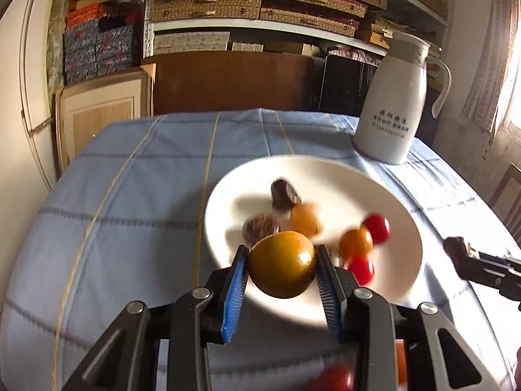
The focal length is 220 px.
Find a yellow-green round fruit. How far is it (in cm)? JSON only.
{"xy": [282, 264], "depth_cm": 10.2}
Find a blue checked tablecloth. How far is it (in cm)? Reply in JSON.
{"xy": [121, 212], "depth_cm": 24.3}
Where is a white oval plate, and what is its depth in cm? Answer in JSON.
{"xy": [393, 277], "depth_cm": 21.0}
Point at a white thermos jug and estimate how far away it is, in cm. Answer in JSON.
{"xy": [395, 99], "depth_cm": 38.7}
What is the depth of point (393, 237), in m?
0.260
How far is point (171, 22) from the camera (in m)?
0.730
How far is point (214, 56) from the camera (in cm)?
90.5
